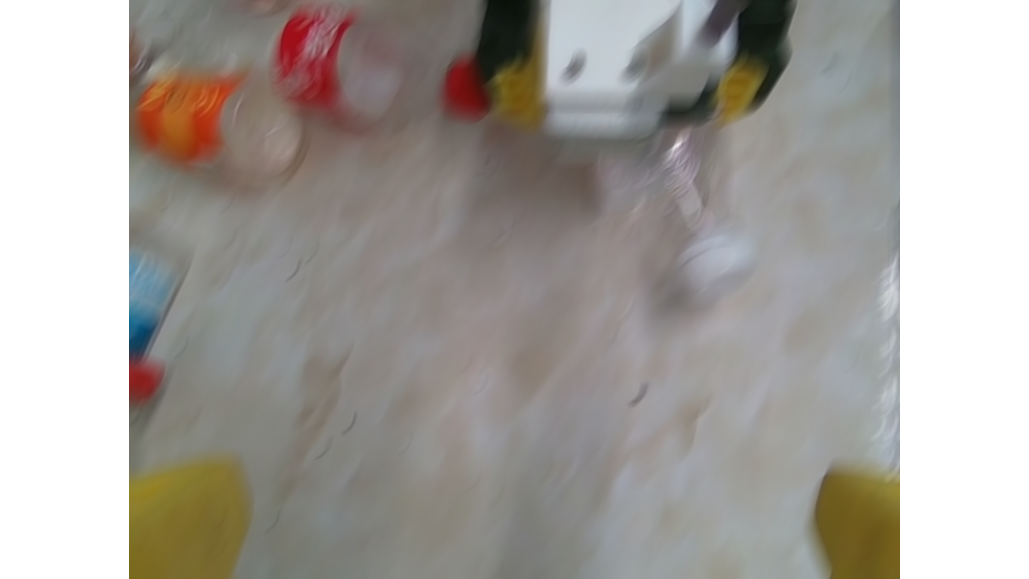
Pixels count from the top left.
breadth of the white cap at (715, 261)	3.1 cm
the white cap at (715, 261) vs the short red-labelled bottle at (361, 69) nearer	The white cap
